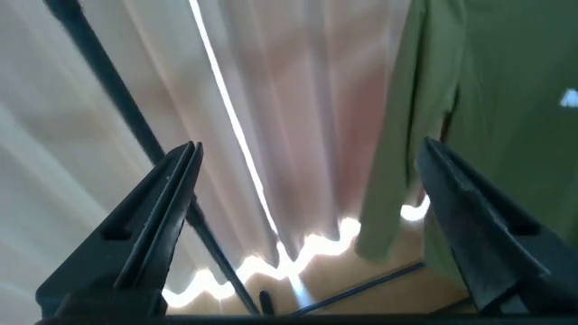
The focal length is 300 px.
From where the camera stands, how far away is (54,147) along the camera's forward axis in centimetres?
61.7

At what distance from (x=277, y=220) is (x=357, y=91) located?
47.9cm

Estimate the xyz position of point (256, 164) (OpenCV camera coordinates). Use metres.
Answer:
(-0.081, 0.006, 0.792)

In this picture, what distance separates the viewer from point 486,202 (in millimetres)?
117

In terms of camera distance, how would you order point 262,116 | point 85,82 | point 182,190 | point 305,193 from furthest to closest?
point 305,193, point 262,116, point 85,82, point 182,190

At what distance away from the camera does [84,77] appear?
54.4 centimetres

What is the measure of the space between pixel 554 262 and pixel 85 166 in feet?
2.589

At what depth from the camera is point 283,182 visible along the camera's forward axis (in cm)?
88.8

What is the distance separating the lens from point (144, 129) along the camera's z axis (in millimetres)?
330

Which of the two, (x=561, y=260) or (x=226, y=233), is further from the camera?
(x=226, y=233)

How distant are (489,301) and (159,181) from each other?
140 mm

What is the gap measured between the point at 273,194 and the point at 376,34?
1.653ft

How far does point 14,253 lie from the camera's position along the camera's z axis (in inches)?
30.54

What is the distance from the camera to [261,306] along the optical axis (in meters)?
1.041

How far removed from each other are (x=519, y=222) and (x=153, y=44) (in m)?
0.613

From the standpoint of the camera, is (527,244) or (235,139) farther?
(235,139)

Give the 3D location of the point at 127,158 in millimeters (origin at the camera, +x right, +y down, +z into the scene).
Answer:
(-365, -9, 680)

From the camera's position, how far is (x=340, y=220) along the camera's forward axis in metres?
1.097

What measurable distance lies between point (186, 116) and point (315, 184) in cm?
44.2

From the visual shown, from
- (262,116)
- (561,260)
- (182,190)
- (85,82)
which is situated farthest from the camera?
(262,116)

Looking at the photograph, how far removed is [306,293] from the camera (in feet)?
3.476

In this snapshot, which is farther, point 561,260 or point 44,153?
point 44,153

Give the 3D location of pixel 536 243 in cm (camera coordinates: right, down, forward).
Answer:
(8.4, 2.7, 9.9)
